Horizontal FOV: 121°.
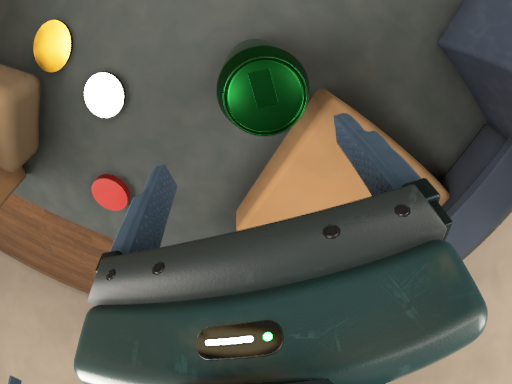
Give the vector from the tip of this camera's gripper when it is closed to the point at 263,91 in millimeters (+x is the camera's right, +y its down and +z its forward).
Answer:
(9, -36, -10)

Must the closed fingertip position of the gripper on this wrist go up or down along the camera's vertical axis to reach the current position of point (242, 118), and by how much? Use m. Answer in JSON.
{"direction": "up", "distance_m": 0.022}

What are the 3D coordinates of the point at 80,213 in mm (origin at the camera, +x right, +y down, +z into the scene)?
(-321, 39, 362)

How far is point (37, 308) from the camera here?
5.253 ft

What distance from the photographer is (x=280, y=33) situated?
8.66 inches

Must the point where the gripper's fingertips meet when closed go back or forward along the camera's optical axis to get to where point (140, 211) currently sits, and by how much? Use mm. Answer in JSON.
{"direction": "back", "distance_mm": 34}

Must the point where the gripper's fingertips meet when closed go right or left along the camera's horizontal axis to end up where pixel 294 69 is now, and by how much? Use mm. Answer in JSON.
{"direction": "right", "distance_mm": 27}

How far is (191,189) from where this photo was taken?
34.4 cm

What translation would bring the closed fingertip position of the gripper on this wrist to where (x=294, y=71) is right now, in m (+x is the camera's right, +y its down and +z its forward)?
(0.027, -0.048, -0.017)

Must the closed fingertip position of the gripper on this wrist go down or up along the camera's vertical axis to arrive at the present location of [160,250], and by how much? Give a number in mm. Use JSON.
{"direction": "down", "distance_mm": 44}

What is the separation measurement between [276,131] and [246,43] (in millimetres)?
84

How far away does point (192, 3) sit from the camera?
192 millimetres

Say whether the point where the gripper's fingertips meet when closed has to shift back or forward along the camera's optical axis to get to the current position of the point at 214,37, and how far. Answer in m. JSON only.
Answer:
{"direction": "forward", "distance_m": 0.068}

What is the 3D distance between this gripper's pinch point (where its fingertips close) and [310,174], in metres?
0.144

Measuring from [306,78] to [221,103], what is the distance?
5.8 cm

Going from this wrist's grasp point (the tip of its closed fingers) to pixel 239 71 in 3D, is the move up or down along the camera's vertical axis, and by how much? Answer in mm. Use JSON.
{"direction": "up", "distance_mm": 47}

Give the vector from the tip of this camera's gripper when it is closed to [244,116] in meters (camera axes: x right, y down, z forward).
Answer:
(-0.003, -0.023, 0.001)

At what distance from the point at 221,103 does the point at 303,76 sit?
5.6cm

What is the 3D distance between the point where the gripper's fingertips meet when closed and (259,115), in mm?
25

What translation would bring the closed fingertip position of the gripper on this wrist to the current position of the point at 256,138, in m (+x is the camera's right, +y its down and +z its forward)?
(0.005, -0.042, 0.150)
